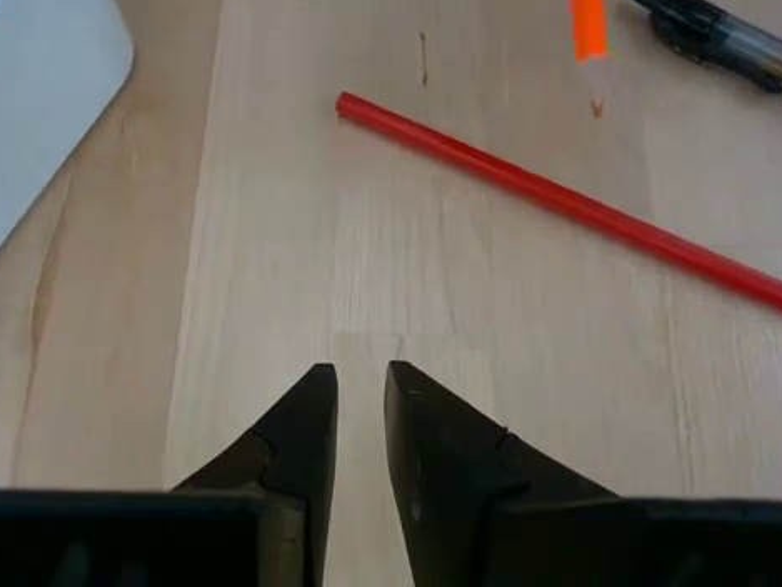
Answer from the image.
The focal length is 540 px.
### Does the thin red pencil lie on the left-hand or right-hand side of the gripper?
right

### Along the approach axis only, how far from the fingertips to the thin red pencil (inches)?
1.7

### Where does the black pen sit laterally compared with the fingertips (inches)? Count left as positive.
-4.4

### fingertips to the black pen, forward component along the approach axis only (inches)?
3.2

